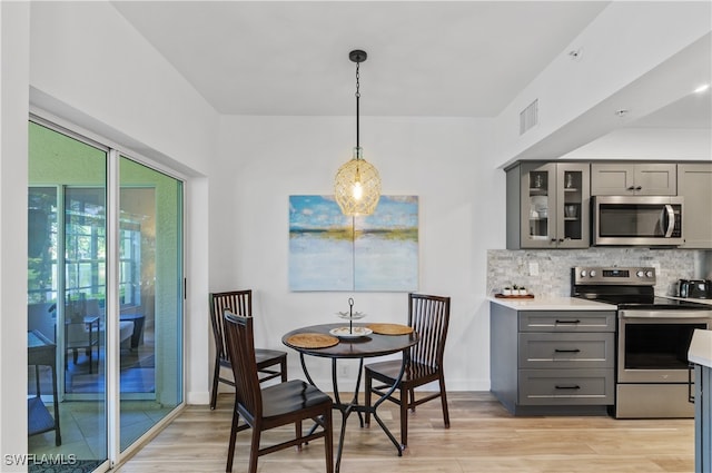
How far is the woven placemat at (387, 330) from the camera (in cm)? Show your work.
Opposite edges: (368, 328), (413, 329)
Physical size ≈ 33.2 cm
Apparent size = √((413 − 368)² + (329 − 328)²) = 45 px
Focal length ≈ 410 px
Depth = focal length × physical size ÷ apparent size = 410 × 33.2 ÷ 45 = 302.5 cm
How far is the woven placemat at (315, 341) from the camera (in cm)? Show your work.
Opposite edges: (286, 341), (339, 341)
Physical size ≈ 34.7 cm
Apparent size = 339 − 286 = 53 px
Depth = focal length × physical size ÷ apparent size = 410 × 34.7 ÷ 53 = 268.4 cm
